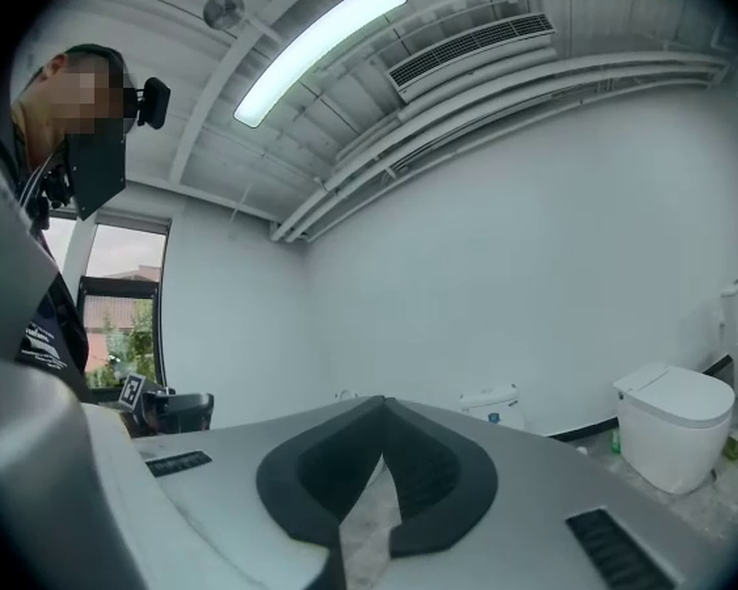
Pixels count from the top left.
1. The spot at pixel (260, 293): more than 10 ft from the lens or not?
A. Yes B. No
B
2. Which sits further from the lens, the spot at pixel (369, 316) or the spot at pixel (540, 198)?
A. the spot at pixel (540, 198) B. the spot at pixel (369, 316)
B
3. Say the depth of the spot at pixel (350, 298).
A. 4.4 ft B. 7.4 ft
B
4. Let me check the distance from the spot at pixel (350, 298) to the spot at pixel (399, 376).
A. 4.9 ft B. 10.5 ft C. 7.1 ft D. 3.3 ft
D
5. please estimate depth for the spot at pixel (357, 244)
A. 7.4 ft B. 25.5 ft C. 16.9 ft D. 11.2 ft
A
